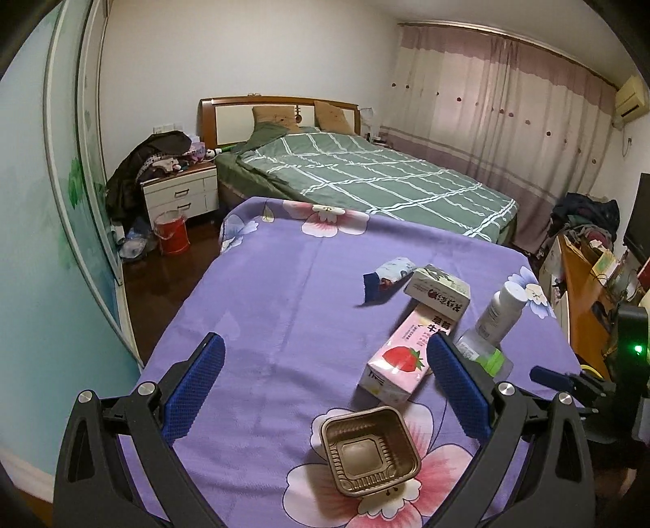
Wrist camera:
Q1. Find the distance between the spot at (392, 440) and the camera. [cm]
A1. It's roughly 17.0 centimetres from the lens.

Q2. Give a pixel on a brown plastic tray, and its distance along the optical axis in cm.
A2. (369, 450), 16.6 centimetres

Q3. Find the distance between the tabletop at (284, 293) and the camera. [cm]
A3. Estimated at 31.5 centimetres.

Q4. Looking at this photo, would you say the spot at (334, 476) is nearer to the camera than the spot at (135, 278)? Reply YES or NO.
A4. YES.

